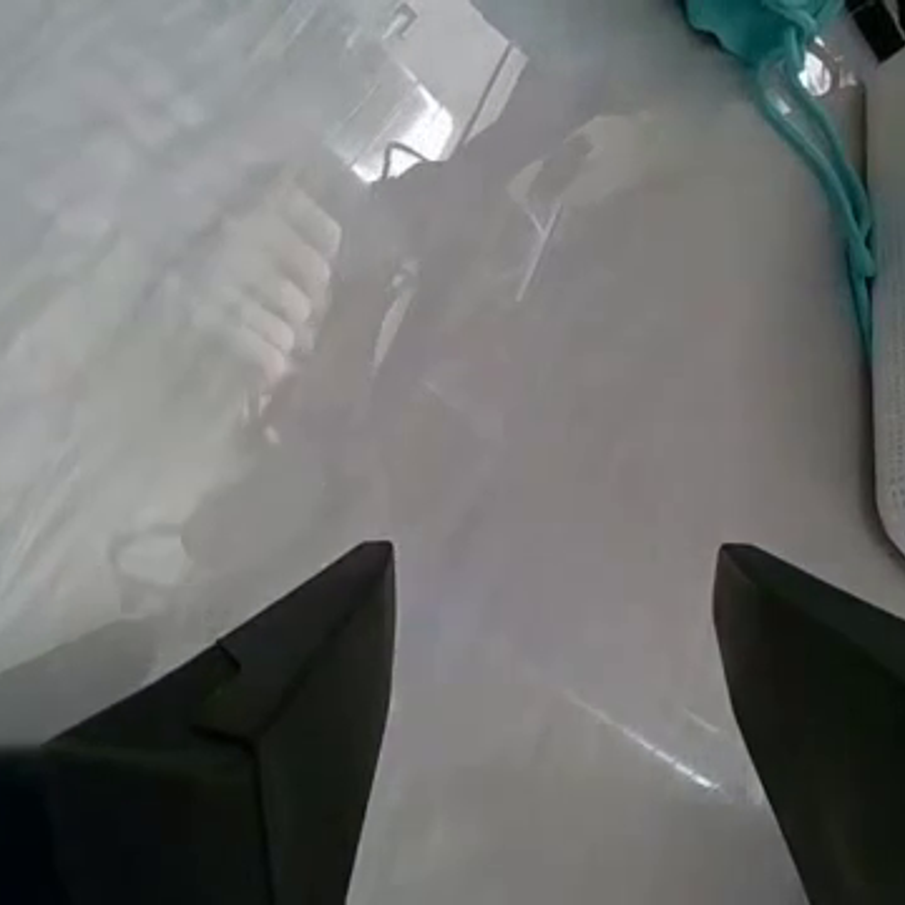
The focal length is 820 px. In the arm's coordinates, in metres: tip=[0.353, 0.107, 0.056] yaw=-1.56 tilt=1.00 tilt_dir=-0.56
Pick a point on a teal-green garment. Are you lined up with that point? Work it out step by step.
Teal-green garment: pixel (752, 38)
Going straight down, the gripper lands at: (325, 660)
Gap right in the image ≈ 0.160 m
Gap up in the image ≈ 0.269 m
Image right, in the arm's axes = (cos(yaw), sin(yaw)) = (cos(-1.56), sin(-1.56)) = (0.011, -1.000)
Image up, in the arm's axes = (-sin(yaw), cos(yaw)) = (1.000, 0.011)
Move = gap right × image right + gap up × image up = 0.160 × (0.011, -1.000) + 0.269 × (1.000, 0.011) = (0.271, -0.157) m
New position = tip + move = (0.353, 0.107) + (0.271, -0.157) = (0.624, -0.050) m
Distance to move = √(0.271² + (-0.157)²) = 0.313 m
Lined up (within 0.02 m)? 0.313 ≥ 0.02, so no
